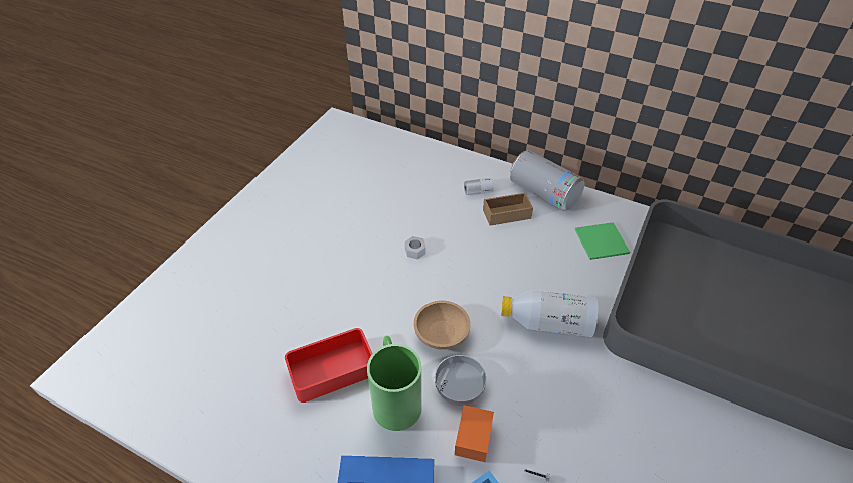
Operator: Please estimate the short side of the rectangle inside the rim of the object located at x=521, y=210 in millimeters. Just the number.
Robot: 36
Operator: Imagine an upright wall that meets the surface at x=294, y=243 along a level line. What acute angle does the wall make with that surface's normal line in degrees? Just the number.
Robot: 0
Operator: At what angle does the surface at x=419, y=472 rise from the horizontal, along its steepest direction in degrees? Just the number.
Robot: 0
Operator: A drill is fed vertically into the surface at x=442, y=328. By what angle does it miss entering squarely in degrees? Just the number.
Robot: 0
